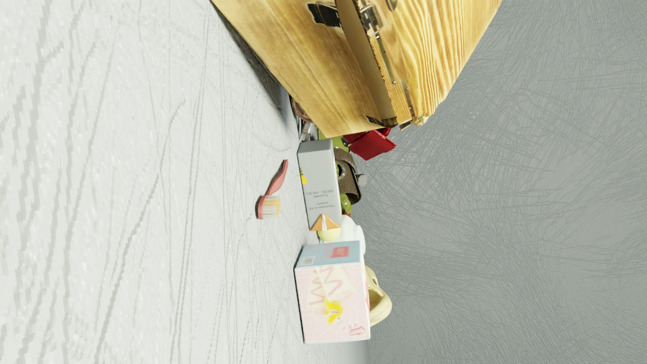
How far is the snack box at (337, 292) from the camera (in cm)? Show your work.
Edges: (332, 242), (332, 342)
True size ≈ 12.2 cm
Apparent size = 342 - 242 = 100 px
Focal length ≈ 460 px
Depth = focal length * true size / apparent size = 460 * 12.2 / 100 = 56.1 cm
